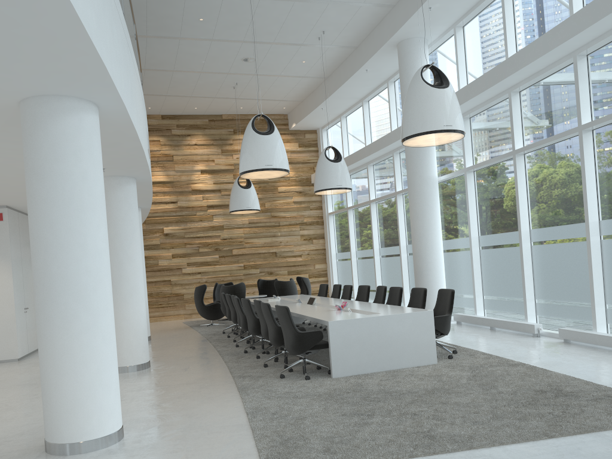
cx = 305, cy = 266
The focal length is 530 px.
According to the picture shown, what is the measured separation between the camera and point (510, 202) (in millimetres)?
9731

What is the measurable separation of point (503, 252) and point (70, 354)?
26.3 feet

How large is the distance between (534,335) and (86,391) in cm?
711

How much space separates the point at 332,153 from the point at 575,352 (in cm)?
1213

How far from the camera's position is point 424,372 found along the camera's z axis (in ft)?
22.0

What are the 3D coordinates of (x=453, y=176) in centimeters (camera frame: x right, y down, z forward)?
(314, -191, 1131)

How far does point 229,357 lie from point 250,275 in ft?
29.6

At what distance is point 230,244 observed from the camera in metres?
17.7

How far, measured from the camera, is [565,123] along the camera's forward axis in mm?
8224

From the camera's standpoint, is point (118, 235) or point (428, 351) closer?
point (428, 351)

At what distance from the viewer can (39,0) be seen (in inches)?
119

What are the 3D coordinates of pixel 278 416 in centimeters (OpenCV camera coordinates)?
(-27, 148, 522)

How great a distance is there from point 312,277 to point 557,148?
10874mm

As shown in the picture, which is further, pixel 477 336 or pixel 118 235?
pixel 477 336

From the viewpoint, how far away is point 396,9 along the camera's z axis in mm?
10927

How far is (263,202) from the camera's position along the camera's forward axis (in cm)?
1803

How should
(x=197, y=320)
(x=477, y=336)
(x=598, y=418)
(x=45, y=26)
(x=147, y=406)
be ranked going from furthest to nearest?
(x=197, y=320) > (x=477, y=336) > (x=147, y=406) > (x=598, y=418) > (x=45, y=26)

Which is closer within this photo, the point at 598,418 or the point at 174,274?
the point at 598,418

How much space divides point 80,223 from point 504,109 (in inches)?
313

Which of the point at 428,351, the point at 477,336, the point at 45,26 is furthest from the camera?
the point at 477,336

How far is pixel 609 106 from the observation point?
7365mm

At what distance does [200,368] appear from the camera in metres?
8.22

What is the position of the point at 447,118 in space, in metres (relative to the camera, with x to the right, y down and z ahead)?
(1.88, -1.95, 7.01)
